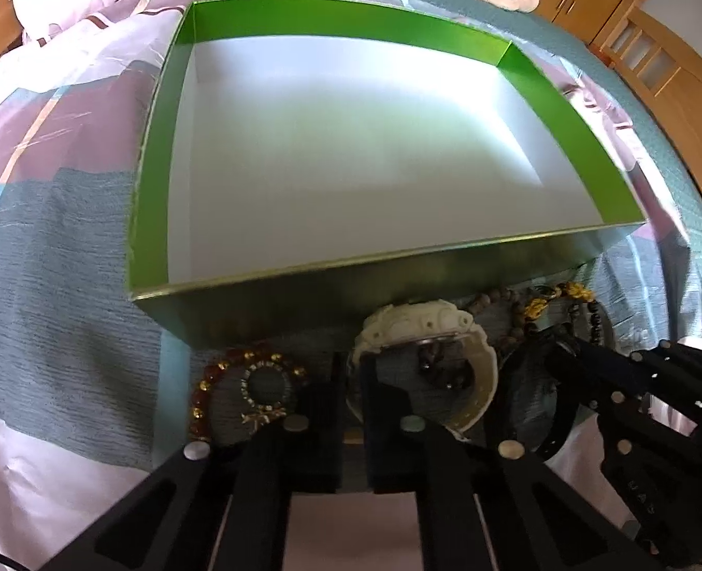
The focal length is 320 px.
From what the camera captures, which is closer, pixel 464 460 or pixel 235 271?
pixel 464 460

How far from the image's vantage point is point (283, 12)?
154 millimetres

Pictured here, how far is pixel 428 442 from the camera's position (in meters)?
0.071

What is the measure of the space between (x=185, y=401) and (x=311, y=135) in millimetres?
167

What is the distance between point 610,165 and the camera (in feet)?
0.527

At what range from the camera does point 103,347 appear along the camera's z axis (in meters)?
0.112

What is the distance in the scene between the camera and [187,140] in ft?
0.501

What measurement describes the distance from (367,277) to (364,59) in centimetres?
21.0

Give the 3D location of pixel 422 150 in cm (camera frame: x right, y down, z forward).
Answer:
(5.0, -9.4, 20.4)

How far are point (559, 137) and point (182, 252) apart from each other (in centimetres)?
27.5

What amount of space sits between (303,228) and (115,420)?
131mm

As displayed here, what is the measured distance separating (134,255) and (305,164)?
130 mm

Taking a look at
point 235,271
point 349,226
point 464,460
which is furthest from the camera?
point 349,226

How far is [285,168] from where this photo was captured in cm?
17.1

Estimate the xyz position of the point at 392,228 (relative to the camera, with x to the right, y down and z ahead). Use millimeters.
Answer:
(23, -31, 173)

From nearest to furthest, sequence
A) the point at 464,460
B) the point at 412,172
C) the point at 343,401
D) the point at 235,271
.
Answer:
the point at 464,460, the point at 343,401, the point at 235,271, the point at 412,172

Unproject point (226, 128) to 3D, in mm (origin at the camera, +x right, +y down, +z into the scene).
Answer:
(-79, -100, 174)

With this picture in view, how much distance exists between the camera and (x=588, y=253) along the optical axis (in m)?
0.166

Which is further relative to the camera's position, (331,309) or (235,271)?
(235,271)

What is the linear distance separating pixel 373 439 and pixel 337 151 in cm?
16.5

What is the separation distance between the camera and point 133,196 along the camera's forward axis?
7.1 centimetres

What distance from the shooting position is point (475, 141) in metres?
0.224

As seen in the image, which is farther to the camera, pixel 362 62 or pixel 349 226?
pixel 362 62
